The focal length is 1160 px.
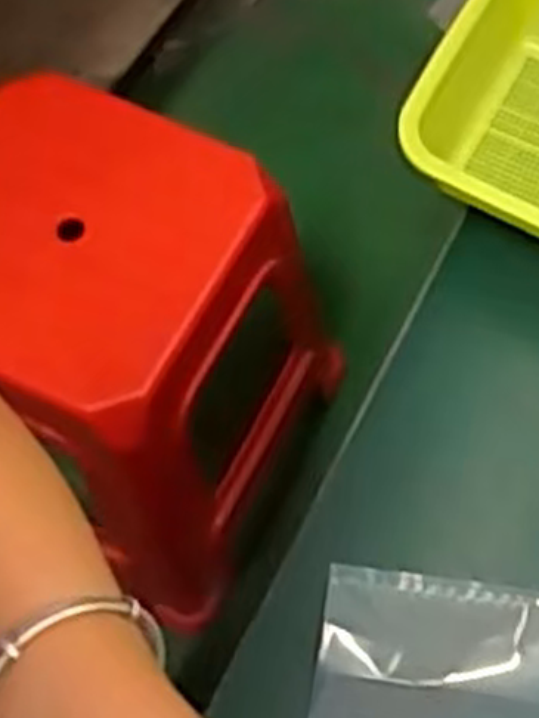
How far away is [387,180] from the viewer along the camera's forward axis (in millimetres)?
1752

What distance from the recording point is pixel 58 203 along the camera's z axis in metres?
1.058

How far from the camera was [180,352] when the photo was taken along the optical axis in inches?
40.08

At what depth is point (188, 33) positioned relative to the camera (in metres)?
1.808

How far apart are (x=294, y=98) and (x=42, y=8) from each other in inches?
17.07

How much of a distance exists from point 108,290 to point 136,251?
1.64 inches

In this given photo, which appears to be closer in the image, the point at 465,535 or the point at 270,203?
the point at 465,535

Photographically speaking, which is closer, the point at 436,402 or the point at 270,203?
the point at 436,402

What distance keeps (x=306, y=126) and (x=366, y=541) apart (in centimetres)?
116.3

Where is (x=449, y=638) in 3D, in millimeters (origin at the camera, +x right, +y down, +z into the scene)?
(99, 151, 645)

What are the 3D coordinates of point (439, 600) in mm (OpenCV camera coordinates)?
(95, 133, 653)

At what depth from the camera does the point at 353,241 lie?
1.825 meters

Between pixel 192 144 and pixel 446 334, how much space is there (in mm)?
404

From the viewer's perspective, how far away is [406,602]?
65.3 centimetres

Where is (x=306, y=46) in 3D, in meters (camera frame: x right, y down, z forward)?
(0.057, -0.484, 1.765)

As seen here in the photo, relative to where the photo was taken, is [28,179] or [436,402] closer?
[436,402]

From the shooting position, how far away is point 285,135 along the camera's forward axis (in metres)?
1.801

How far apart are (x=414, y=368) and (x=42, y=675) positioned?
1.453 feet

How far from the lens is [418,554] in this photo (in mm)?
727

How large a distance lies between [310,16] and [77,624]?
154.2 centimetres

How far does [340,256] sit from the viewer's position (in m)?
1.839
